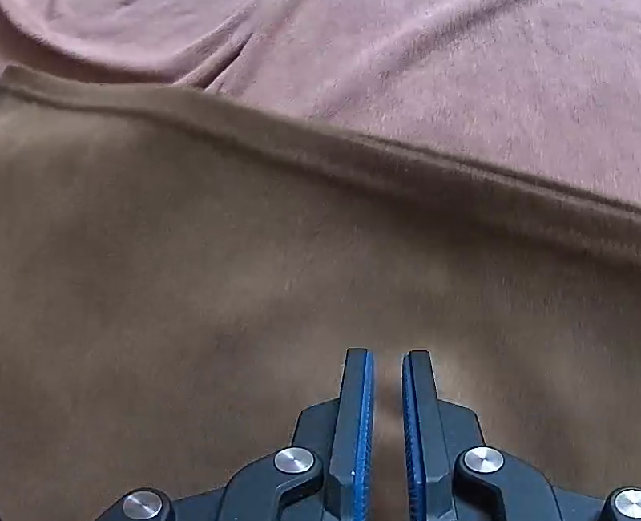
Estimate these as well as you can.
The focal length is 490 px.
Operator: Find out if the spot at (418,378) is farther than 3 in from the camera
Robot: Yep.
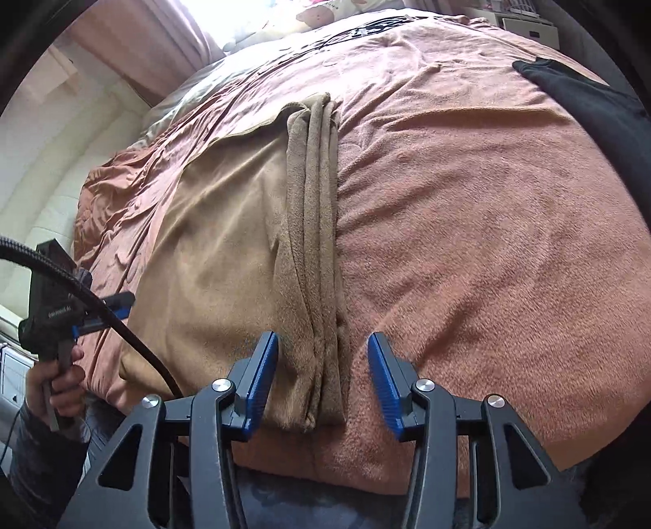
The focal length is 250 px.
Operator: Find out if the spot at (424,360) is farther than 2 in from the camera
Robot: Yep.
